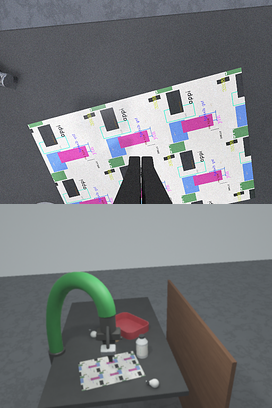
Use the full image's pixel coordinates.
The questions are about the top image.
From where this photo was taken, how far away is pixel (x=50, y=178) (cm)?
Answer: ~23 centimeters
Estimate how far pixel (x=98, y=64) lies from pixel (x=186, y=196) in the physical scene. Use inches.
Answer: ~9 inches
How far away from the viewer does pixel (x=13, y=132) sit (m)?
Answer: ~0.22 meters
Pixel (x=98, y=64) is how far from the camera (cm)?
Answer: ~19 centimeters
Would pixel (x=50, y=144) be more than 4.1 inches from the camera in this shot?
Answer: yes
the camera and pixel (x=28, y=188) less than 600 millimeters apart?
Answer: yes
